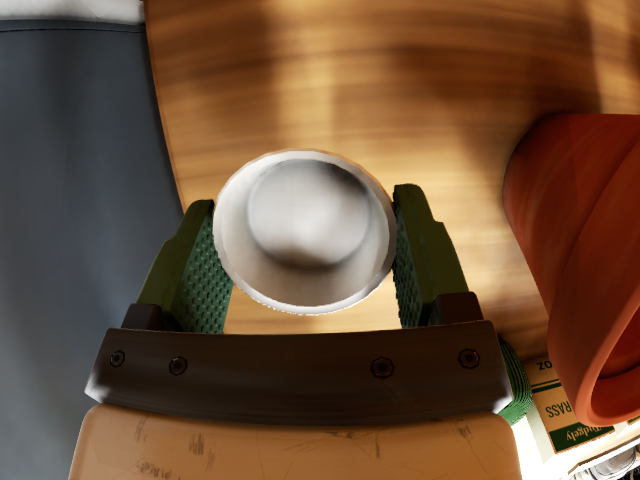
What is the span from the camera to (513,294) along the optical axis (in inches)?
9.22

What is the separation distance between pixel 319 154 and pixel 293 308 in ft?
0.215

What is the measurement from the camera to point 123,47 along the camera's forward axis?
331mm

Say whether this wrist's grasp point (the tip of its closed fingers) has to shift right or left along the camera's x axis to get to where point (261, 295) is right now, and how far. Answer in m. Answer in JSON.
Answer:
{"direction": "left", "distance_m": 0.019}

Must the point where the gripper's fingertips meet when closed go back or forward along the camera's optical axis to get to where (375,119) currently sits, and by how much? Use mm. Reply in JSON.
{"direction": "forward", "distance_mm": 46}

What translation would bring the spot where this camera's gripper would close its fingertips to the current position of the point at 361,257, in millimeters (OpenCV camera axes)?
(23, 12, 8)

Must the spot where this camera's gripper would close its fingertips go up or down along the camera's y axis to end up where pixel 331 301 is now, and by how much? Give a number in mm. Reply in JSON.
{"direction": "down", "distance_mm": 30}

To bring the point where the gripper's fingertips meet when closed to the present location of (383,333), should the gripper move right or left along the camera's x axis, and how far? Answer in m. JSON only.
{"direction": "right", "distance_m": 0.018}

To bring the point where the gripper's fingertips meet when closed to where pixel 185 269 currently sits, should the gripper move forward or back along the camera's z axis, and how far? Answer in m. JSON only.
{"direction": "back", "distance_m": 0.035}

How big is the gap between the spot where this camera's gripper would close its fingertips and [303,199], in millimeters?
12

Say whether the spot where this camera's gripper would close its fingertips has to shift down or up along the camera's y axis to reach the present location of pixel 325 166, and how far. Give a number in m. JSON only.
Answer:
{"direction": "up", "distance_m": 0.024}

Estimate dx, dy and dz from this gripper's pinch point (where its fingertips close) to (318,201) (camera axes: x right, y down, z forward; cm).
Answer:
(0.5, -1.1, 0.3)

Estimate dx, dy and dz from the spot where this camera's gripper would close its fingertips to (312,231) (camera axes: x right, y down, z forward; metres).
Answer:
(0.002, 0.001, 0.009)

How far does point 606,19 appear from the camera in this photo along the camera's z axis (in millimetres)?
124

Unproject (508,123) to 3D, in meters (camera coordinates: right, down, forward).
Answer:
(0.116, -0.072, 0.171)

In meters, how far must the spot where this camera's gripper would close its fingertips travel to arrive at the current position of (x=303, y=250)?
0.017

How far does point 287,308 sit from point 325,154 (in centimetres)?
6.7

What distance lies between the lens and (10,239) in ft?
0.617

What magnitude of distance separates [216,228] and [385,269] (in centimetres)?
6.5

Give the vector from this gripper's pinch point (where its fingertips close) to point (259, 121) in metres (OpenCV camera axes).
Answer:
(-0.030, -0.064, 0.049)
